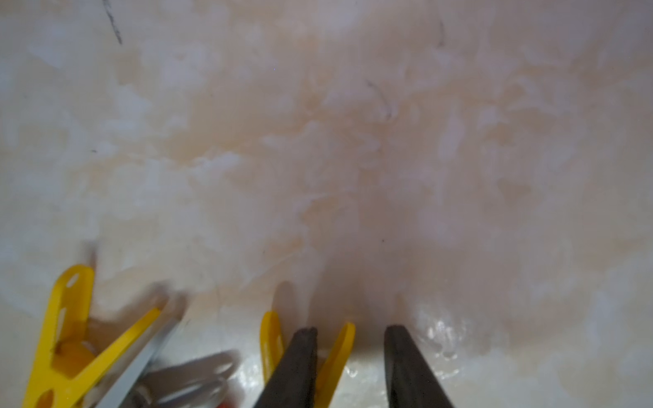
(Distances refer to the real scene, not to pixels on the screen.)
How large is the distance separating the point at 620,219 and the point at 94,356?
194 mm

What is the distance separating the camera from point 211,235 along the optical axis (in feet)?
0.342

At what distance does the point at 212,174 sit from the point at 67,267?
6.3 centimetres

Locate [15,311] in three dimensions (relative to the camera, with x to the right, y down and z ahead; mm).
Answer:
(-114, 36, 113)

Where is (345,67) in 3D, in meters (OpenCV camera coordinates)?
(0.007, -0.044, 0.094)

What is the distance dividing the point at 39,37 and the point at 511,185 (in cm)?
16.9

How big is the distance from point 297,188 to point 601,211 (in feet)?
0.364

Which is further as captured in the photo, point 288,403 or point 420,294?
point 420,294

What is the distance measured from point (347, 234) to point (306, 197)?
0.063 ft

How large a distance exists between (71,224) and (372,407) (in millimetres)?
128

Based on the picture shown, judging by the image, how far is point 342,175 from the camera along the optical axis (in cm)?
9.8

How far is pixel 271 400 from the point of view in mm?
68

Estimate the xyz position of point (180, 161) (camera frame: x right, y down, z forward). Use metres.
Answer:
(-0.051, -0.014, 0.101)

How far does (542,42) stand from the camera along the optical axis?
0.088m

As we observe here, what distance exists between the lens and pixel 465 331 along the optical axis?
0.340ft

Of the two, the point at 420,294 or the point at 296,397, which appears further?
the point at 420,294

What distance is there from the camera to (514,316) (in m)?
0.102

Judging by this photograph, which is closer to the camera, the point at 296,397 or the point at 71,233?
the point at 296,397

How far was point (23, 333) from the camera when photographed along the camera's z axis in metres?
0.114

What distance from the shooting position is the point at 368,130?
0.315 ft

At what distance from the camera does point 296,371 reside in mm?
77
